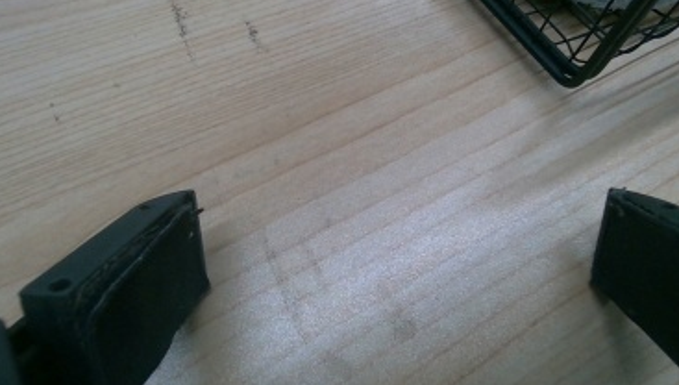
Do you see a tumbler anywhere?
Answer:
no
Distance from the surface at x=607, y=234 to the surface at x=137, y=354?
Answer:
approx. 0.090 m
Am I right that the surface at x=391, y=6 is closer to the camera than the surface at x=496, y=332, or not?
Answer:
no
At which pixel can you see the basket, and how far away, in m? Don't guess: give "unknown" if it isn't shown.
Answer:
x=570, y=76, 0.107 m
